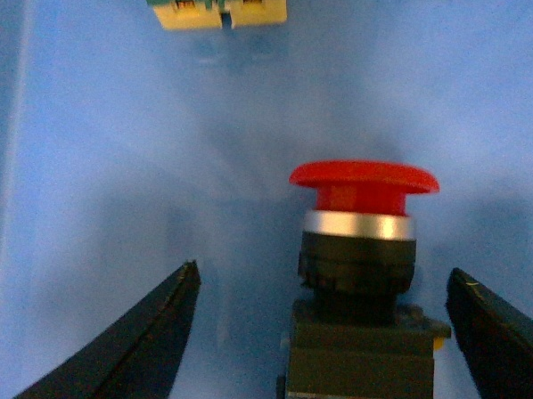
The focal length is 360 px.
The blue tray @ 117,149: which way does the button @ 364,178 have to move to get there, right or left?
[A] right
[B] left
=> [B] left
Is advancing the gripper 6 cm too little to take its fingertips up to the blue tray @ 117,149?
[A] No
[B] Yes
=> [A] No
